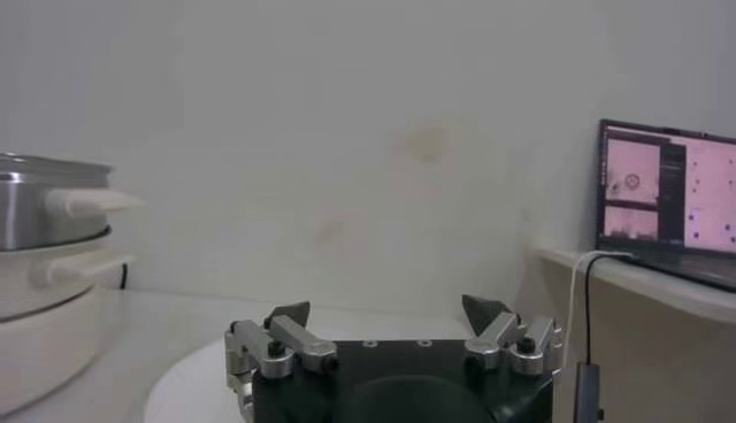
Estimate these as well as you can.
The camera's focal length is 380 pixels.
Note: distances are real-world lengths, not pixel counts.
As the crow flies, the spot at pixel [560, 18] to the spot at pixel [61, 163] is 0.826 metres.
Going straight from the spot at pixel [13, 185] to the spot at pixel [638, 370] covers 0.963 metres.
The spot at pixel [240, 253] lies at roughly 0.687 metres from the camera.
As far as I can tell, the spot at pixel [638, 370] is 0.722 metres from the camera.
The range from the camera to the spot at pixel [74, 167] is 0.351 metres.
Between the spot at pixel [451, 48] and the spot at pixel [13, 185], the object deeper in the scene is the spot at pixel [451, 48].
